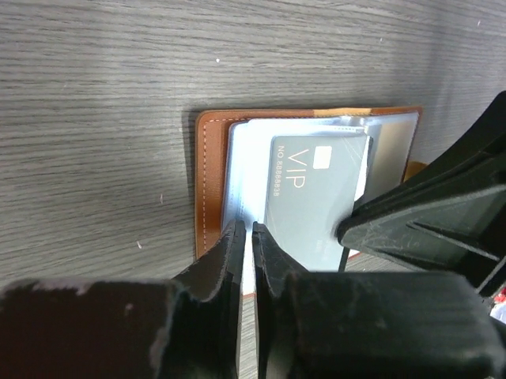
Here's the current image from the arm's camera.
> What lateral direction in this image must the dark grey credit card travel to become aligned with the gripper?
Left
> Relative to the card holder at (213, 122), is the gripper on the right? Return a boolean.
True
